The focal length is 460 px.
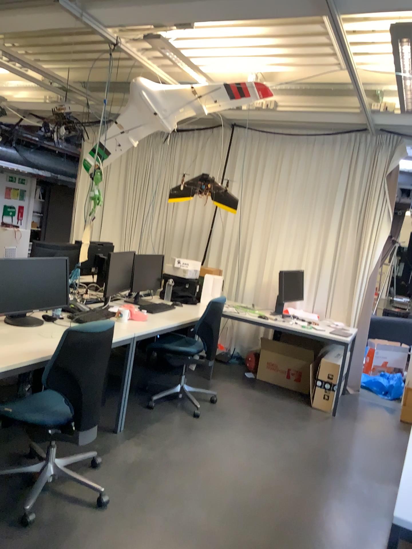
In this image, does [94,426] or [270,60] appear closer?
[94,426]

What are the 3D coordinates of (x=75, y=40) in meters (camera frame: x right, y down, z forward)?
(-0.94, -1.65, 3.25)

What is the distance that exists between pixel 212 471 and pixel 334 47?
10.7ft

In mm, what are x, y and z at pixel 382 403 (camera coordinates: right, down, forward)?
(1873, 1395, 4891)

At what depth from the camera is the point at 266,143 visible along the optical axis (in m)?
4.87

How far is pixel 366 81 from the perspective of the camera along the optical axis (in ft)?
13.7

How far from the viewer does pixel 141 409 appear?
3.73m

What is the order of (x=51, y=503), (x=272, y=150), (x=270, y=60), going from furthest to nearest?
(x=272, y=150) > (x=270, y=60) > (x=51, y=503)

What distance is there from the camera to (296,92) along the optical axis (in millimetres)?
4523

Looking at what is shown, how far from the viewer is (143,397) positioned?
3941mm

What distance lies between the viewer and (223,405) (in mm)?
4113

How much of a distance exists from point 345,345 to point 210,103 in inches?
102

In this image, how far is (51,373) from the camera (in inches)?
89.1

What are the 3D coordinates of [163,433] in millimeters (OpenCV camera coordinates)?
(-323, 1183, 3373)

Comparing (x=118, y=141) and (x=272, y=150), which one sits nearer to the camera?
(x=118, y=141)

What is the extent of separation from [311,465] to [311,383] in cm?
131

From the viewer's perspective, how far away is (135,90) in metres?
3.68

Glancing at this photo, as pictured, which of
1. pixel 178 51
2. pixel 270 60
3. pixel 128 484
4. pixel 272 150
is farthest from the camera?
pixel 272 150

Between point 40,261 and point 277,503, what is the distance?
2.15m

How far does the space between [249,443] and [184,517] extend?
1079 millimetres

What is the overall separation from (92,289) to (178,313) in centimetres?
87

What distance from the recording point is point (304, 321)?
460 centimetres

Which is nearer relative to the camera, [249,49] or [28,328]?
[28,328]
